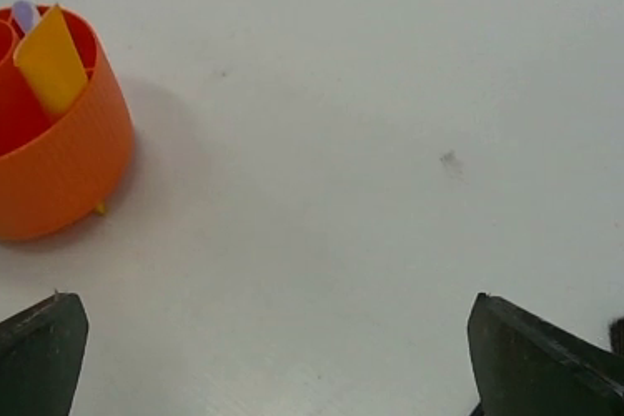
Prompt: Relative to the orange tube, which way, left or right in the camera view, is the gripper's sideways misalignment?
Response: right

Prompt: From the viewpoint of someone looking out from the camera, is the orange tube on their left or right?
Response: left

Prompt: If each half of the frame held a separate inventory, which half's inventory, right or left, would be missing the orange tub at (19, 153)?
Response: right

